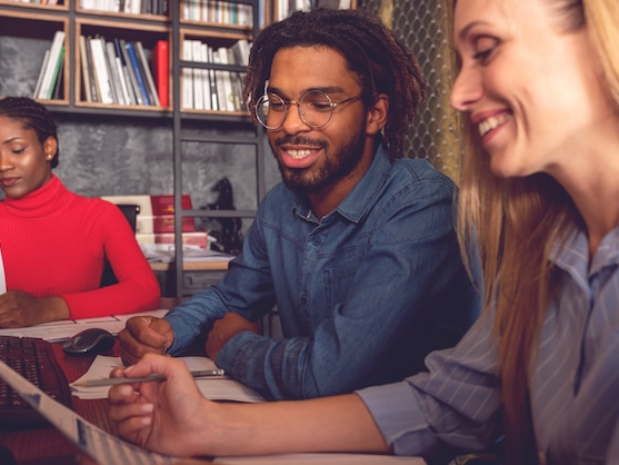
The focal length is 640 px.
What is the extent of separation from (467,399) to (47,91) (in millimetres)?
2737

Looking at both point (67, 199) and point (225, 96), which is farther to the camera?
point (225, 96)

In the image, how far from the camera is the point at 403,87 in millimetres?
1424

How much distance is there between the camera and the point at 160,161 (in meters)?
3.48

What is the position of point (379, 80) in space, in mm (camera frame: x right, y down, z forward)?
(151, -328, 1396)

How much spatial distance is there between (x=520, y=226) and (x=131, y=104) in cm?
260

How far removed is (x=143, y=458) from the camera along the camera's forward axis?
0.68 metres

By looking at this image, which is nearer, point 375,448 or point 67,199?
point 375,448

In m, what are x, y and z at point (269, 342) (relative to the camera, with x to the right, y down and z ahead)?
(-0.07, 0.18, 1.08)

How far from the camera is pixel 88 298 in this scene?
5.53 ft

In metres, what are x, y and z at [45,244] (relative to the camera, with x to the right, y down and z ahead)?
(-0.85, 0.04, 2.06)

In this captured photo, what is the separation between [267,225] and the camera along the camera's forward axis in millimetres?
1448

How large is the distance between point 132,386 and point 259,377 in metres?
0.23

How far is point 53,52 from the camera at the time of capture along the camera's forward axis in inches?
119

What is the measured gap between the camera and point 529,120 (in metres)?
0.69

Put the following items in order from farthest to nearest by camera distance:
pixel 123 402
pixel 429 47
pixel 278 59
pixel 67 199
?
pixel 429 47 → pixel 67 199 → pixel 278 59 → pixel 123 402

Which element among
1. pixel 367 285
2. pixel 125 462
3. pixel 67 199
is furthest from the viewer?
pixel 67 199

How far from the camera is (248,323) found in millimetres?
1328

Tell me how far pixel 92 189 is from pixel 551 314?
2.97 m

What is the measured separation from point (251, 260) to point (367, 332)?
1.88 feet

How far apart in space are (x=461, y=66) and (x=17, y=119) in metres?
1.78

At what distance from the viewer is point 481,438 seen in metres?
0.87

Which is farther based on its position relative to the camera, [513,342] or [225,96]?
[225,96]
